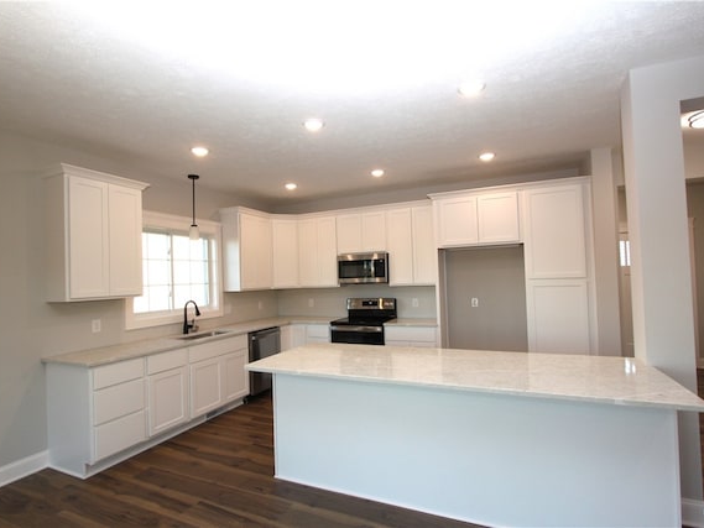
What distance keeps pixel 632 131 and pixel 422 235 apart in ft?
8.30

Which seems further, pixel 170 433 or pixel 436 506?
pixel 170 433

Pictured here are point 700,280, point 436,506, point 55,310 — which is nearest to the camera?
point 436,506

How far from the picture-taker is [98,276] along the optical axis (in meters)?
3.06

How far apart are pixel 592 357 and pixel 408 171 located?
2.59 metres

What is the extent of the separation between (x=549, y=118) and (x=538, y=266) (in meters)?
1.52

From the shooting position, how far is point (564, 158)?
12.4 feet

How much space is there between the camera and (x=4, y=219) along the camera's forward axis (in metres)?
2.79

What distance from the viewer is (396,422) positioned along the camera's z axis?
2.30 m

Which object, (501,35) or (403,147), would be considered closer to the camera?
(501,35)

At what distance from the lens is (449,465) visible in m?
2.19

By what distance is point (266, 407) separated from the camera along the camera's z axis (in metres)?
4.21

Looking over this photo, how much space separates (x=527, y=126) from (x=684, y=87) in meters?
0.99

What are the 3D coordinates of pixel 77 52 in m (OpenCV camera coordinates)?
(-1.34, -1.03, 1.84)

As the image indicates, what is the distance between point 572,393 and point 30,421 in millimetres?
3710

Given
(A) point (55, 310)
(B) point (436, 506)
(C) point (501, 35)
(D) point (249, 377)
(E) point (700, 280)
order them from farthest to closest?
(E) point (700, 280), (D) point (249, 377), (A) point (55, 310), (B) point (436, 506), (C) point (501, 35)

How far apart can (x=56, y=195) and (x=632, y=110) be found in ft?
13.2

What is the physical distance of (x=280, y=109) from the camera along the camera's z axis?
252 centimetres

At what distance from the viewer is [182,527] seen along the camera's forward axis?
2.18m

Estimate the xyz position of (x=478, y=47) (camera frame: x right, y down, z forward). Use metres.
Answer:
(0.64, -1.10, 1.88)

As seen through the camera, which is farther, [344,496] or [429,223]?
[429,223]

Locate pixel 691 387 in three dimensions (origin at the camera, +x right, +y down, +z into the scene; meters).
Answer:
(1.84, 0.67, 2.00)

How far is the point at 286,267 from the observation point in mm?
5182
